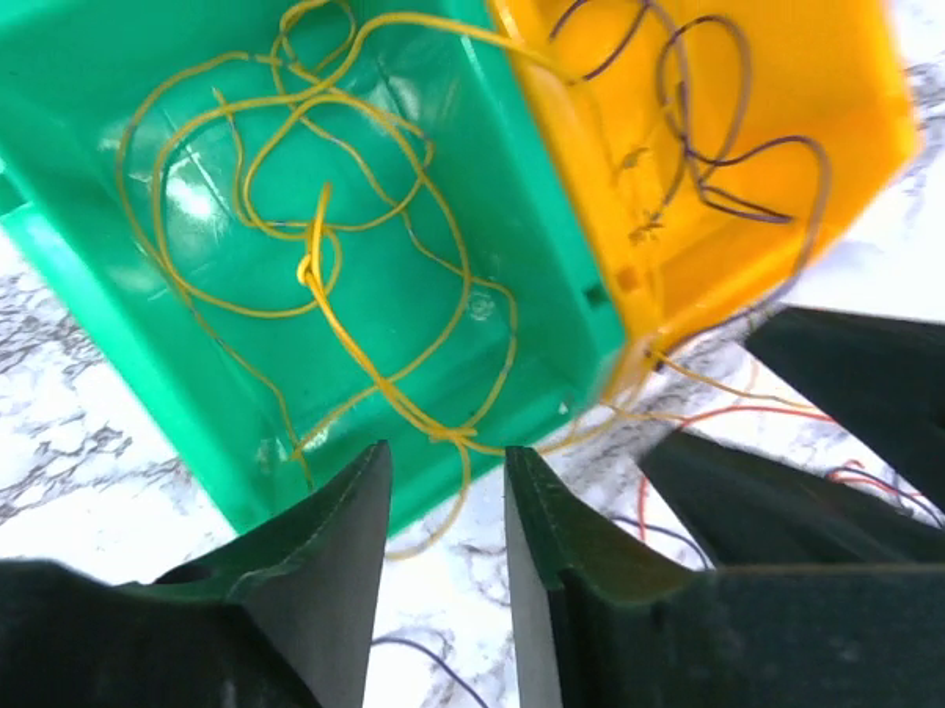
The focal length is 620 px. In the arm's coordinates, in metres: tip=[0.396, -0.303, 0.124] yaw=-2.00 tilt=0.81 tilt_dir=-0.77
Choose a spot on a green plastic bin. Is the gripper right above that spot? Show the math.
Green plastic bin: at (63, 69)
Spot straight below the gripper: (388, 408)
Offset right in the image ≈ -0.085 m
Offset up in the image ≈ 0.094 m
Image right, in the arm's axes = (cos(yaw), sin(yaw)) = (cos(-2.00), sin(-2.00)) = (-0.416, -0.909)
Image up, in the arm's axes = (-sin(yaw), cos(yaw)) = (0.909, -0.416)
Move = offset right · image right + offset up · image up = -0.085 · (-0.416, -0.909) + 0.094 · (0.909, -0.416) = (0.121, 0.038) m
New position = tip + move = (0.396, -0.303) + (0.121, 0.038) = (0.517, -0.265) m
Length of the move = √(0.121² + 0.038²) = 0.127 m
Lined up (within 0.02 m)? 0.127 ≥ 0.02, so no
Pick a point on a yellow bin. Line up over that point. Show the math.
Yellow bin: at (824, 82)
Spot straight below the gripper: (388, 408)
Offset right in the image ≈ 0.140 m
Offset up in the image ≈ 0.112 m
Image right, in the arm's axes = (cos(yaw), sin(yaw)) = (cos(-2.00), sin(-2.00)) = (-0.416, -0.909)
Image up, in the arm's axes = (-sin(yaw), cos(yaw)) = (0.909, -0.416)
Move = offset right · image right + offset up · image up = 0.140 · (-0.416, -0.909) + 0.112 · (0.909, -0.416) = (0.044, -0.174) m
New position = tip + move = (0.396, -0.303) + (0.044, -0.174) = (0.440, -0.477) m
Length of the move = √(0.044² + (-0.174)²) = 0.179 m
Lined up before moving (within 0.02 m)? 0.179 ≥ 0.02, so no
